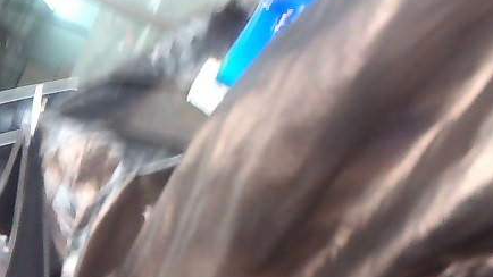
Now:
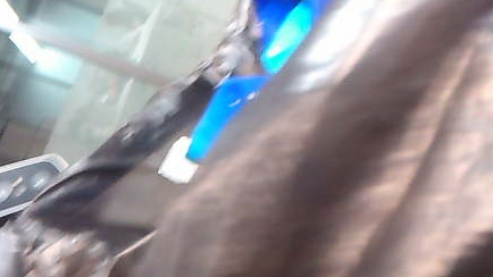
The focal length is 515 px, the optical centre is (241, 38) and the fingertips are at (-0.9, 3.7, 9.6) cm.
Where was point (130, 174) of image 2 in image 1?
[156, 92]
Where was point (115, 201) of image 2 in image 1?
[140, 113]
